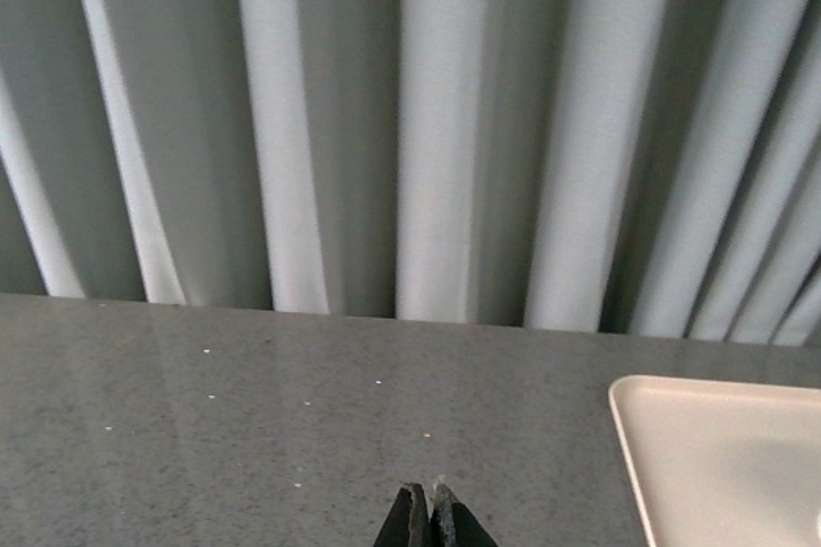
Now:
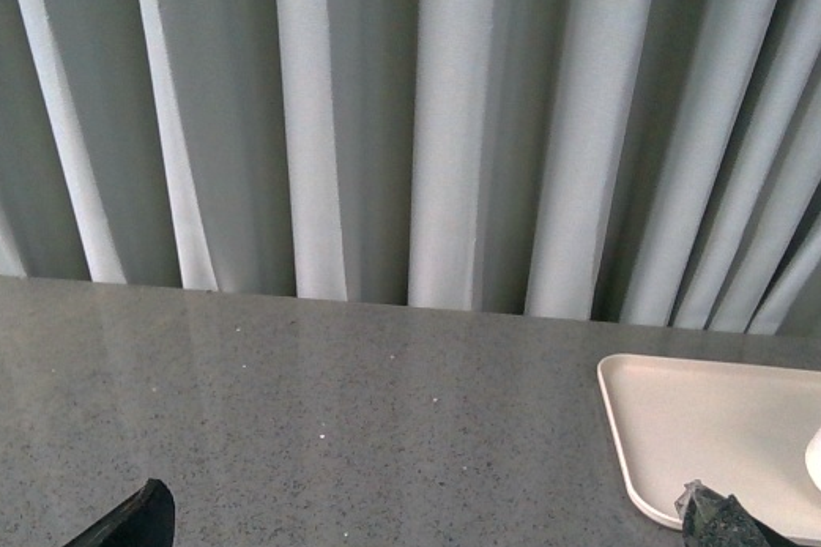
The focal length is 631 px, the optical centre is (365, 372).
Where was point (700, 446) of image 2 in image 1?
[729, 489]
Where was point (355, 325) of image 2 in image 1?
[337, 343]
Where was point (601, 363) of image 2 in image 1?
[613, 387]
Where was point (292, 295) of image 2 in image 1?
[268, 308]
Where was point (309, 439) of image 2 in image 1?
[283, 489]
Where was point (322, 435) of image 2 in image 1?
[298, 484]
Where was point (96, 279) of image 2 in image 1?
[52, 293]
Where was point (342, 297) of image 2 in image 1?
[323, 309]
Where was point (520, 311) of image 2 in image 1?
[520, 321]
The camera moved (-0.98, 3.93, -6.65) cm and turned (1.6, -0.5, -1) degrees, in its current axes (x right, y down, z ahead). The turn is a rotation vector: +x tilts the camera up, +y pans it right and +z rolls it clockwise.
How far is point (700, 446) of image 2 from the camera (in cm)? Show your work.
In image 1: (729, 489)
Lens distortion: small
Corrected for the turn = (729, 489) rotated by (-1.6, 0.5, 1) degrees = (736, 514)
Disparity in y = 514 - 446 = 68 px
Pixels from centre = 514 - 372 = 142 px
Depth = (focal length · move down - pixels from centre · move ahead) / disparity = (631 · 3.93 - 142 · (-6.65)) / 68 = (2479.83 - (-944.3)) / 68 = 3424.13 / 68 = 50.4 cm
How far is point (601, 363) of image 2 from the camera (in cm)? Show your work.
In image 1: (613, 387)
Lens distortion: small
Corrected for the turn = (613, 387) rotated by (-1.6, 0.5, 1) degrees = (619, 409)
Disparity in y = 409 - 363 = 46 px
Pixels from centre = 409 - 372 = 37 px
Depth = (focal length · move down - pixels from centre · move ahead) / disparity = (631 · 3.93 - 37 · (-6.65)) / 46 = (2479.83 - (-246.05)) / 46 = 2725.88 / 46 = 59.3 cm
